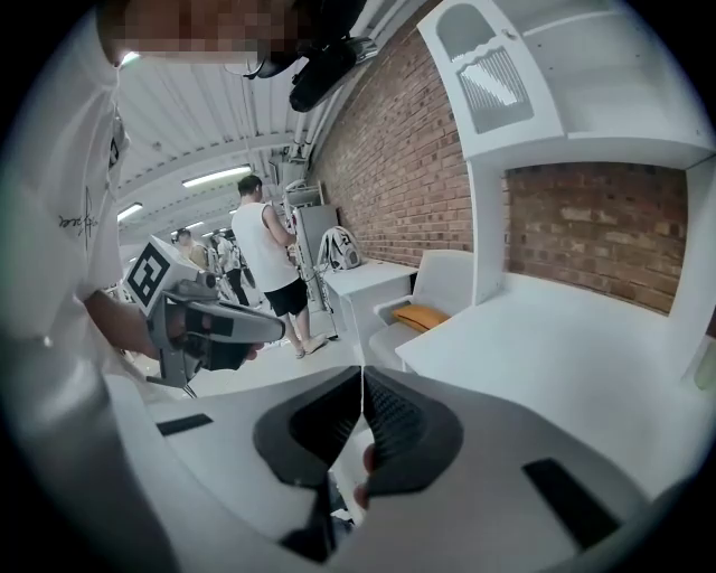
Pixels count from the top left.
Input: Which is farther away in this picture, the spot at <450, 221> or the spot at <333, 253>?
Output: I think the spot at <333, 253>.
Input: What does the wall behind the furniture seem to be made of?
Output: Red-brown brick
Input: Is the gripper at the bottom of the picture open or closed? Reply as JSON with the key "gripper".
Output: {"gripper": "closed"}
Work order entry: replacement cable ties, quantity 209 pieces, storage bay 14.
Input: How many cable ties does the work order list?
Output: 209 pieces
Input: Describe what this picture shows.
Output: A fisheye view past a gripper's dark jaws shows a white desk with shelving, a chair with an orange cushion, and people standing in a bright room, with someone close by on the left holding a grey device.
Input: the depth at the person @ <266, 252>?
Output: Depth: 117.8 centimeters.
